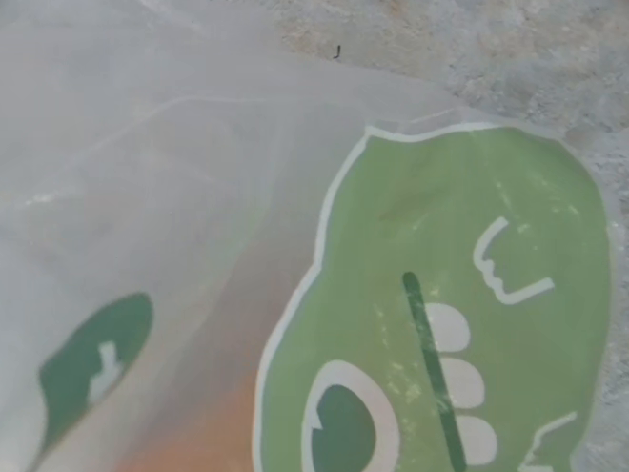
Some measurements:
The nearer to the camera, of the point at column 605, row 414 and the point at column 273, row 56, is the point at column 273, row 56.
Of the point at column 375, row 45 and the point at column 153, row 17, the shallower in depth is the point at column 153, row 17.
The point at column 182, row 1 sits 12.2 in from the camera.
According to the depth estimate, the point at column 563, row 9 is 15.6 in from the camera.
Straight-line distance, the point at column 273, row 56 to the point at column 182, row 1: 2.0 in.
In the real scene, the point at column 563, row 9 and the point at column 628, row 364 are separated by 6.6 in, point to point.
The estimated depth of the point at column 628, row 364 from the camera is 16.0 in.
